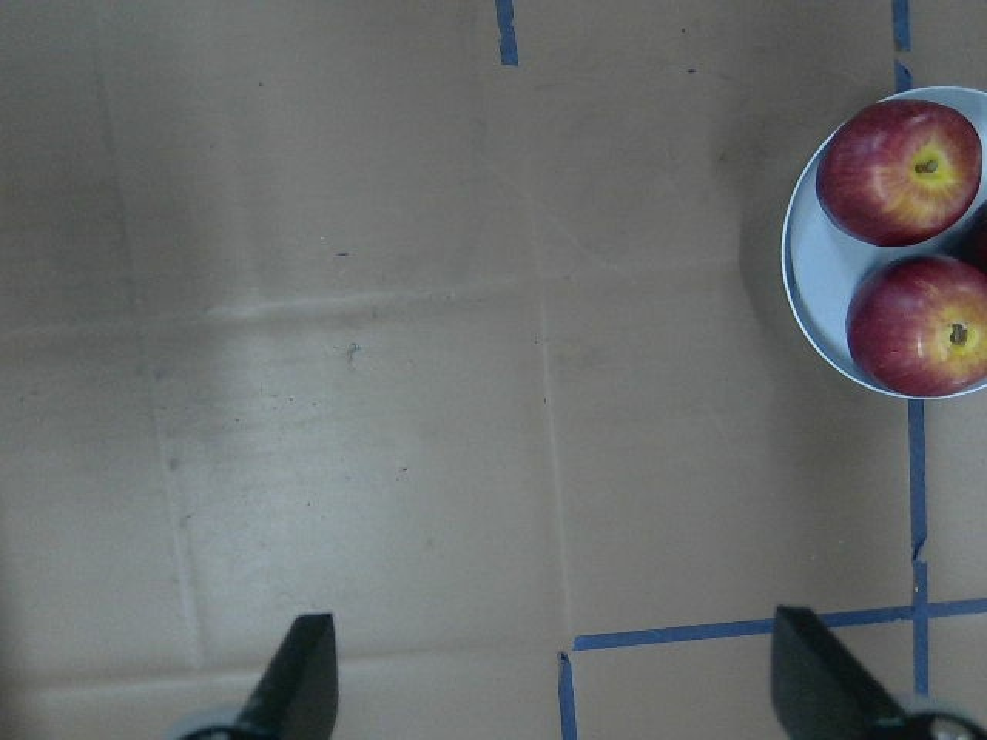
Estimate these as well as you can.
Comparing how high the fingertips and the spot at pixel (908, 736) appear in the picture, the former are higher.
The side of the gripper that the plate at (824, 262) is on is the right.
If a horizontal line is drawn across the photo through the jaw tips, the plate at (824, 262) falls above it.
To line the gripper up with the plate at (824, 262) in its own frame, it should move 18.5 cm right and 9.5 cm up.
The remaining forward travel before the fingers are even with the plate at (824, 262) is 28.9 cm.
